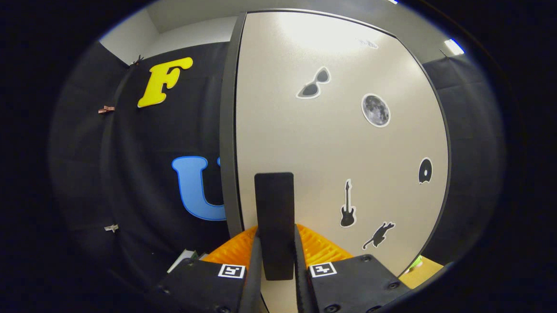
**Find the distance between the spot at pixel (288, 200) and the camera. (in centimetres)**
11.2 cm.

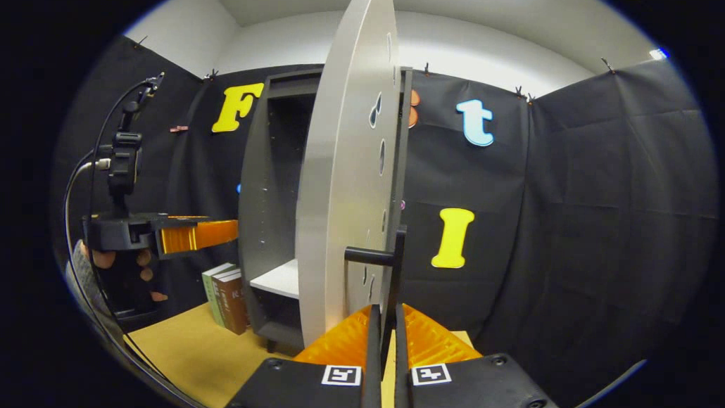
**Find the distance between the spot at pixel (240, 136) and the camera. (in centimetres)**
97.3 cm.

